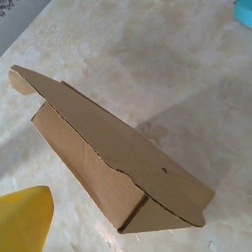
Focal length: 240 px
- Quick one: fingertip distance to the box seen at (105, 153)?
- 0.052 m.
